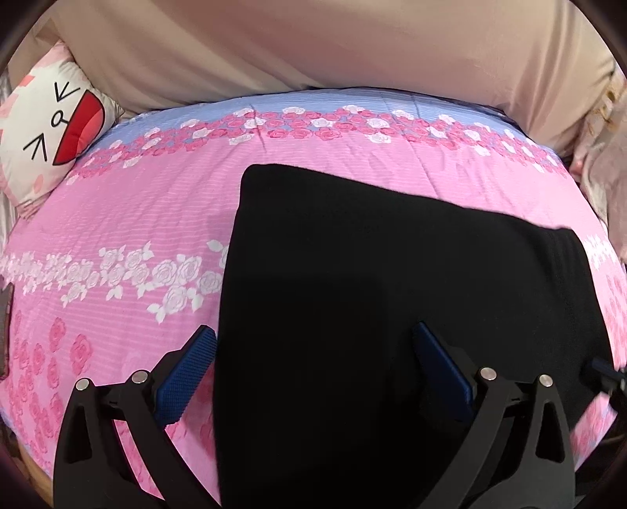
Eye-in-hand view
> What is the direct line distance between the surface at (184,361) and the surface at (344,286)?
8.5 centimetres
> camera to the surface at (344,286) distance pls
12.4 centimetres
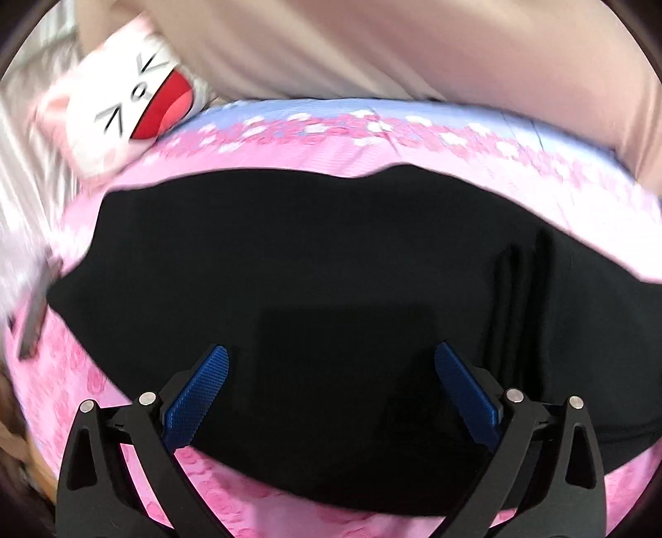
> What is the direct line distance between the surface at (347,384) and the surface at (250,304)?
6.7 centimetres
> camera to the surface at (191,335) distance pls
12.6 centimetres
